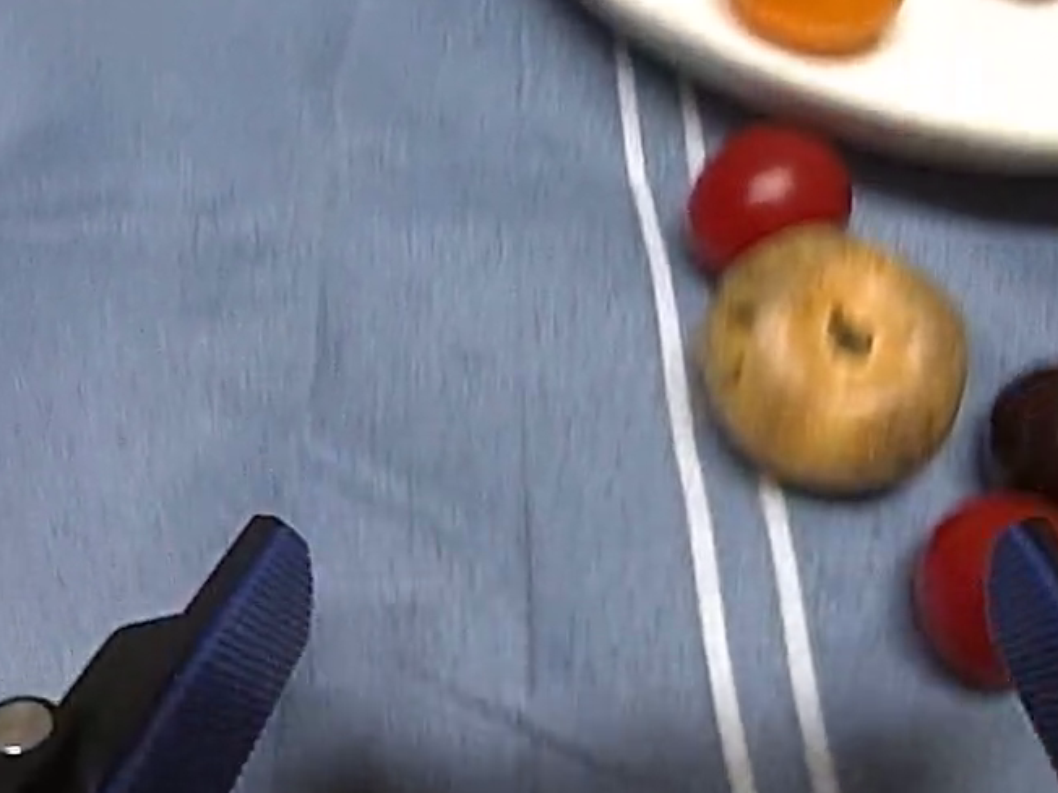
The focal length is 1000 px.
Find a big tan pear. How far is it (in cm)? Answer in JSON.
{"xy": [833, 359], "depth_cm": 15.5}
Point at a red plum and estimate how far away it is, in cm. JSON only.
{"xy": [951, 582], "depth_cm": 14.1}
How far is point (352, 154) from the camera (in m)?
0.205
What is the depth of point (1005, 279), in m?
0.204
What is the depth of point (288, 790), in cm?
12.6
